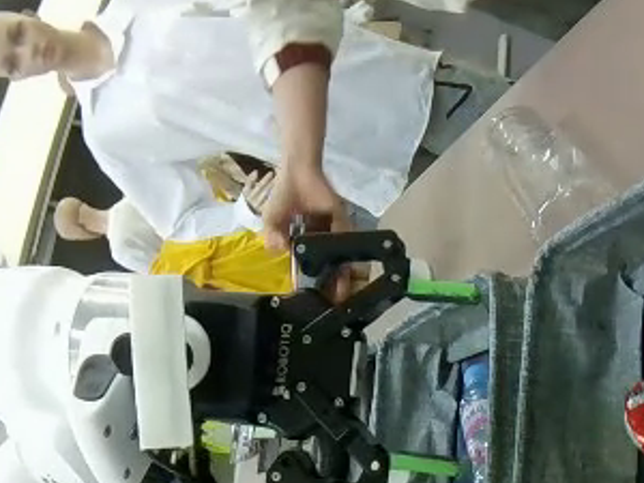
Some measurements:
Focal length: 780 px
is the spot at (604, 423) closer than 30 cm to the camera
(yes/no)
No
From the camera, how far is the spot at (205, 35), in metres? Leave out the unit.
1.498
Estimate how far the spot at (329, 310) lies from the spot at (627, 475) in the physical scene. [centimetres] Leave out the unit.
26.6
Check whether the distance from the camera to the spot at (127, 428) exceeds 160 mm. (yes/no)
Yes
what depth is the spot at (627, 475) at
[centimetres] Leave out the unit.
50.4
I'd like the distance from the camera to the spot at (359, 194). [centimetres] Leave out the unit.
162.2
